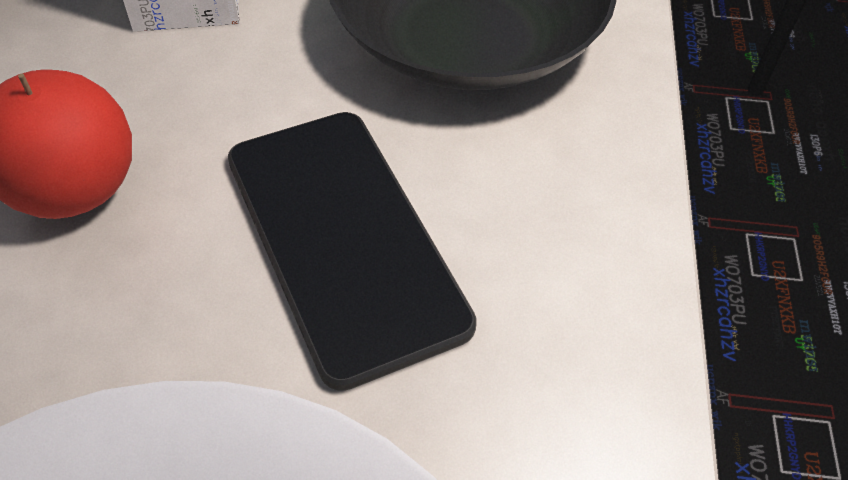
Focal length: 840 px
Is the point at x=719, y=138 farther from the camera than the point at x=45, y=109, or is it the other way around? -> point at x=719, y=138
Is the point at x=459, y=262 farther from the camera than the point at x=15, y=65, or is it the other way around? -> point at x=15, y=65
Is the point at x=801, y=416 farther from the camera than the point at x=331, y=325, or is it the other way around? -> point at x=801, y=416
